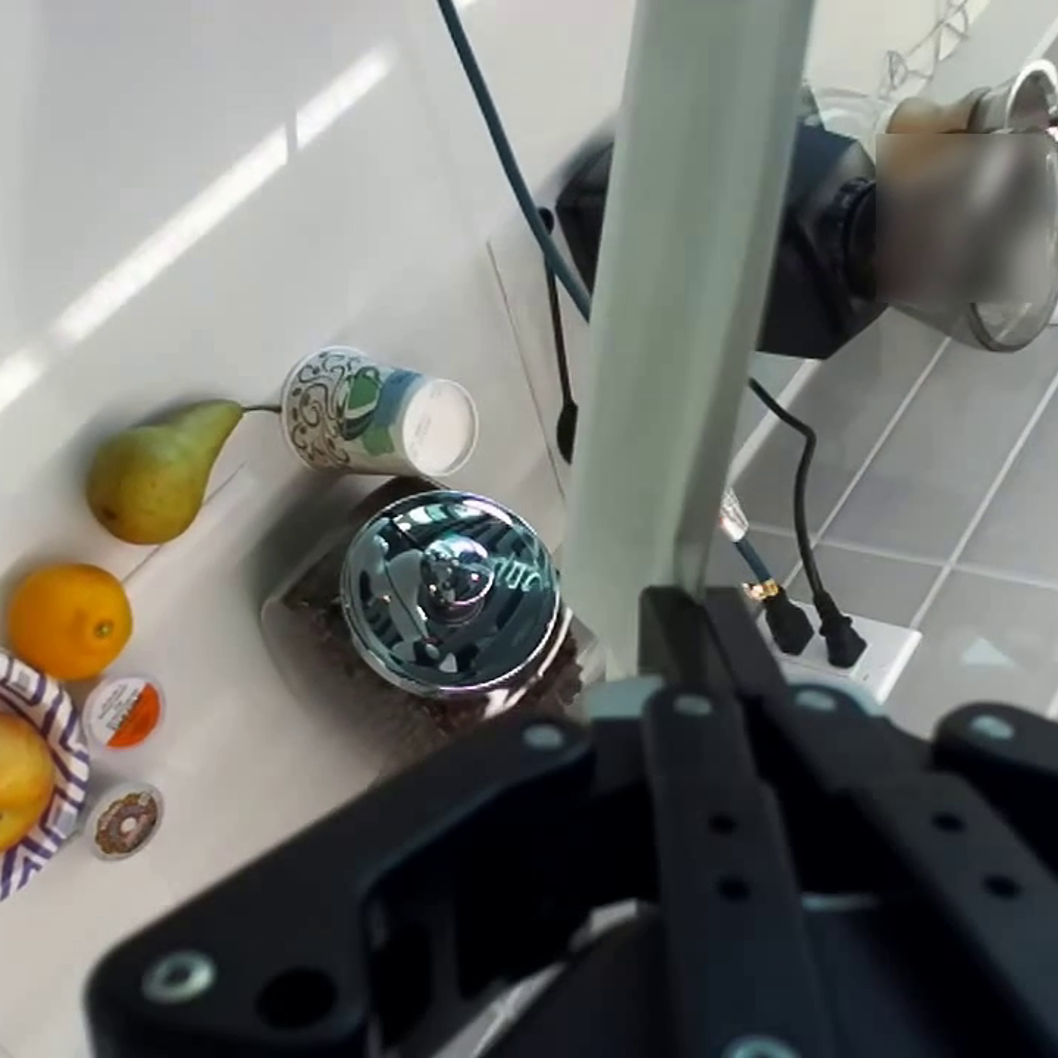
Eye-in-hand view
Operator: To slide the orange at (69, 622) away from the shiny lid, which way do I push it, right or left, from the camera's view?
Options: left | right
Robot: left
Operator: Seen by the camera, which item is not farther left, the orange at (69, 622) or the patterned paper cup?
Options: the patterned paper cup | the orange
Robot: the patterned paper cup
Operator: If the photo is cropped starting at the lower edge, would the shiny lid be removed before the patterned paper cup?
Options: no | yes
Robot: yes
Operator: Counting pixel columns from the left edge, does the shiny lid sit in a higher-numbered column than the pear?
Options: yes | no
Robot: yes
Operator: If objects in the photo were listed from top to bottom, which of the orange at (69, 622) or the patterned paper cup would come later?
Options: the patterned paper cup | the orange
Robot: the orange
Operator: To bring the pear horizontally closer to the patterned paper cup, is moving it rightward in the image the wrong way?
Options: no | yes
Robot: no
